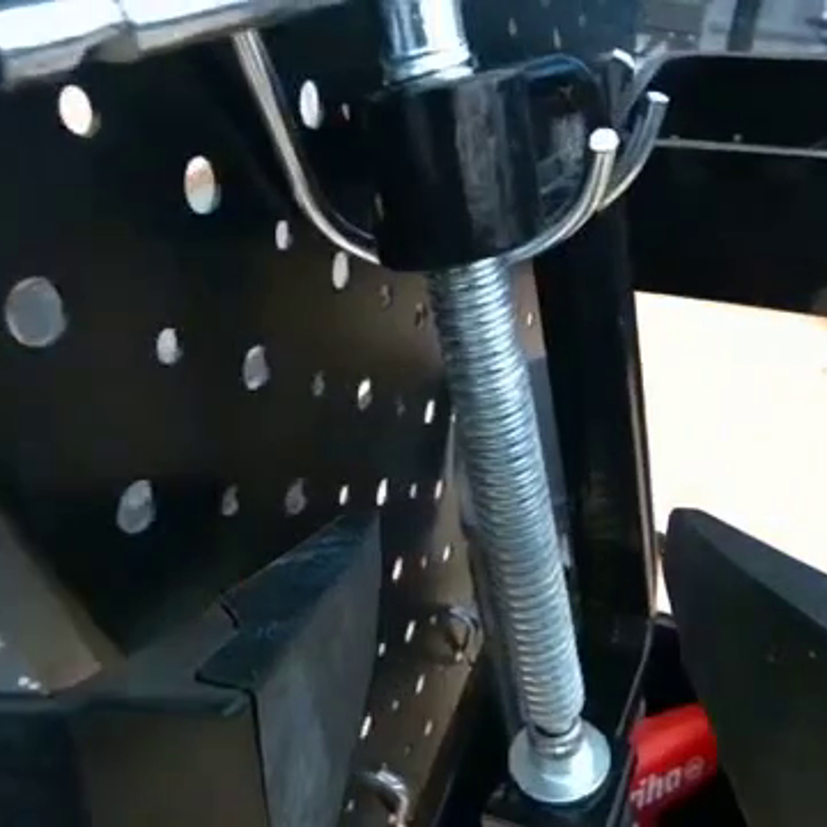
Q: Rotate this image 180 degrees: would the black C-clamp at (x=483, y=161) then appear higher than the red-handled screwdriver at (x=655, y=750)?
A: no
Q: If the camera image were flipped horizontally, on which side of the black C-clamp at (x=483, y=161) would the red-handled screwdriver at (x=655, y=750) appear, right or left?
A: left
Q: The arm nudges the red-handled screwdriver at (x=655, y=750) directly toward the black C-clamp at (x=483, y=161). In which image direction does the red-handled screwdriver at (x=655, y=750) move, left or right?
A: left
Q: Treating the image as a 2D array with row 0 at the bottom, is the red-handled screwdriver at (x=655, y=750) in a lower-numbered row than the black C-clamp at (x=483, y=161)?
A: yes
